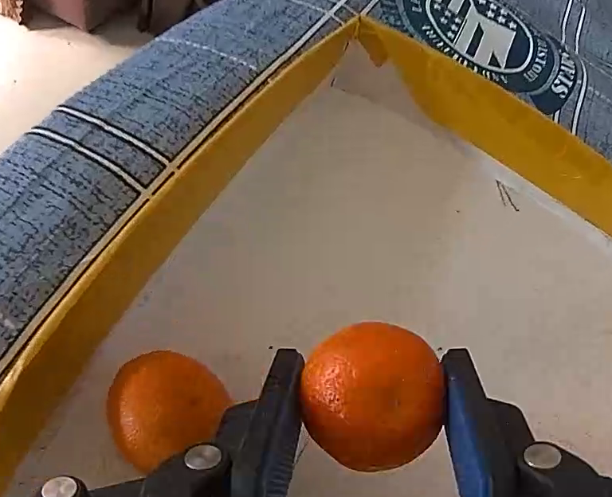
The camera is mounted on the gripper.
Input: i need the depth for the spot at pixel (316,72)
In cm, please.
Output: Around 20.6 centimetres
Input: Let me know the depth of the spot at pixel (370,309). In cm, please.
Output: Around 18.2 centimetres
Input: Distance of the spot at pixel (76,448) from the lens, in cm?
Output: Around 13.2 centimetres
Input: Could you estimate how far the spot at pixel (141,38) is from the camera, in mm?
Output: Around 1289 millimetres
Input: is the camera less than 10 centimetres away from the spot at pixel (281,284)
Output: No
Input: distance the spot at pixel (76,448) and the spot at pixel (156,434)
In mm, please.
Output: Around 39 millimetres
